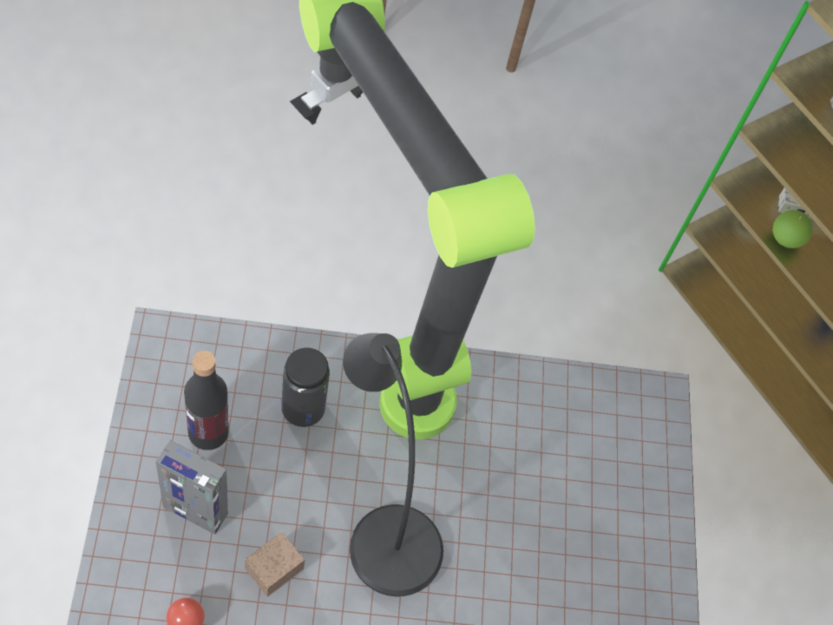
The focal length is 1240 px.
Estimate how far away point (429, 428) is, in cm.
186.5
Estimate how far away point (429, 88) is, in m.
3.346
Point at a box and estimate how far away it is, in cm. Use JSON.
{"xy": [193, 486], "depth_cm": 165.5}
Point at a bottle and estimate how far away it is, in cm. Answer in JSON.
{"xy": [206, 404], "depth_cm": 171.5}
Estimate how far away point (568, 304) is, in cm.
306.0
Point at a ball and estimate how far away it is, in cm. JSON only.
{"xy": [185, 612], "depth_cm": 166.9}
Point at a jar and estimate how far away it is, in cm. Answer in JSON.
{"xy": [304, 387], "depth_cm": 176.2}
